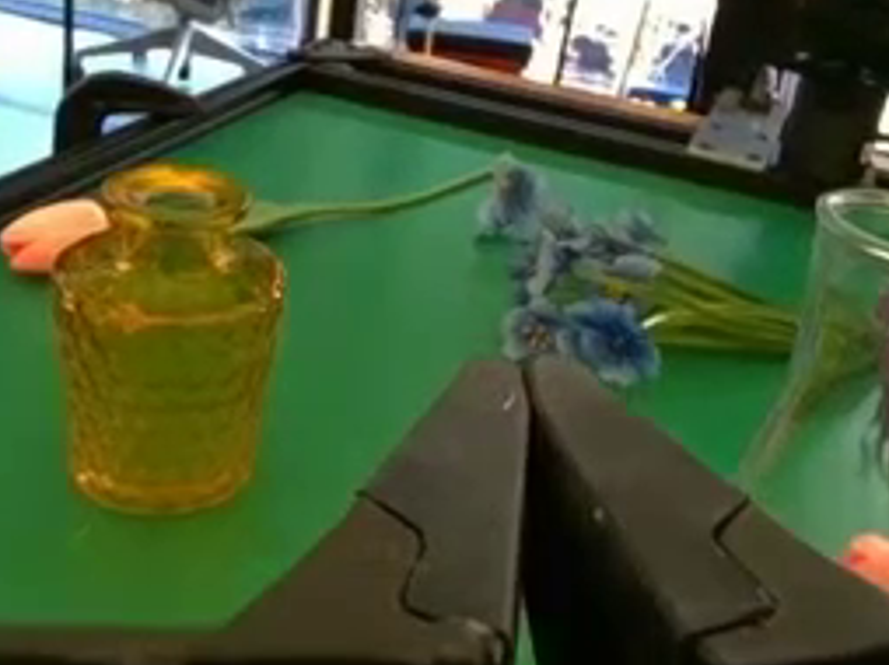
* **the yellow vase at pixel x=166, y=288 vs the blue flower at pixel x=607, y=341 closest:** the yellow vase
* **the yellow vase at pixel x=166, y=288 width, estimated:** 7 centimetres
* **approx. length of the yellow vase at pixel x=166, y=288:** 11 centimetres
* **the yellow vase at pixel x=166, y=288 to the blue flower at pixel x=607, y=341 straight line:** 19 centimetres
